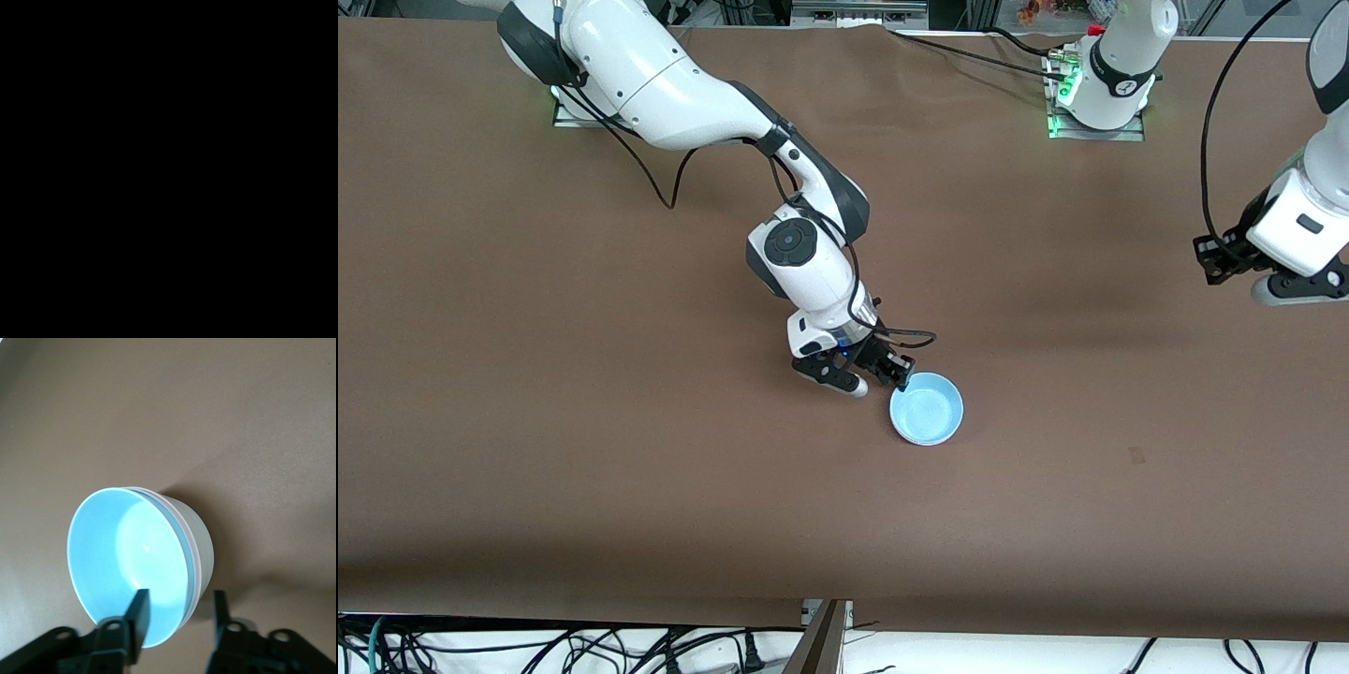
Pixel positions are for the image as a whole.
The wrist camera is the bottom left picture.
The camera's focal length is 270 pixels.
Query: From the tips of the fingers, how far forward along the approach axis is the pink bowl at [196, 561]?
1) 0.05 metres 2) 0.02 metres 3) 0.03 metres
Result: 3
Query: Sideways move to line up with the pink bowl at [196, 561], please. No need to be exact.
Result: Right by 0.01 metres
